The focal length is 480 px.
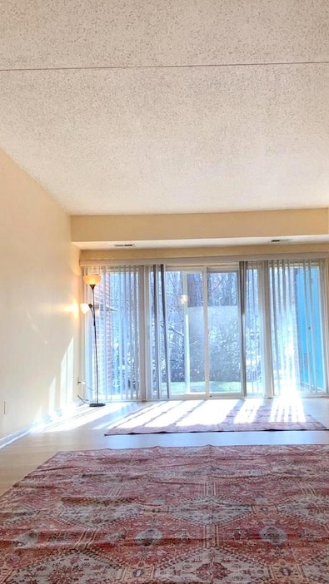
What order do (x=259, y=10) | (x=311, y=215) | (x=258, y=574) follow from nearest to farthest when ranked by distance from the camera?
(x=258, y=574), (x=259, y=10), (x=311, y=215)

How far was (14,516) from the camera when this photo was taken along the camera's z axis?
2.21 metres

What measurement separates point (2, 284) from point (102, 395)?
3.31 metres

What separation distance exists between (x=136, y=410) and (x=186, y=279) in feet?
7.16

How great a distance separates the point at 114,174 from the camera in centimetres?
497

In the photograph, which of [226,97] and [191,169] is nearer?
[226,97]

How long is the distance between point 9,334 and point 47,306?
3.97 feet

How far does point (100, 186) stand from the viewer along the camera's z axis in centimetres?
538

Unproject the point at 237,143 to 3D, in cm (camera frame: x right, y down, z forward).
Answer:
(65, -130, 422)

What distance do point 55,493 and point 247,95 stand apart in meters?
2.85

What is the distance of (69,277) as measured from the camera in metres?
6.56

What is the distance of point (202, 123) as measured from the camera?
3822 mm

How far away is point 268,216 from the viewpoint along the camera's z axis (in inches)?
255

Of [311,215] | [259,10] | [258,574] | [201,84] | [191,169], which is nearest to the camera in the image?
[258,574]

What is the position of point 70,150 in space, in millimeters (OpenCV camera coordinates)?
(-825, -1251, 4358)

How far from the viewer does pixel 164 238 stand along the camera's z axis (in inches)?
257

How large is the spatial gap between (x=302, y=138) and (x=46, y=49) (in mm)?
2262

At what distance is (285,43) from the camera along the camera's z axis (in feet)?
9.16

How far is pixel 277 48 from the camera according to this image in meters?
2.83

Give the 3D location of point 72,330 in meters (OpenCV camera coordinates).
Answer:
(-1.22, 0.53, 6.50)

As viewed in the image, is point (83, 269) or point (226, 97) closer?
point (226, 97)

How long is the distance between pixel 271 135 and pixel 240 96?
2.44 ft

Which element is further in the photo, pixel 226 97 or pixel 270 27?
pixel 226 97
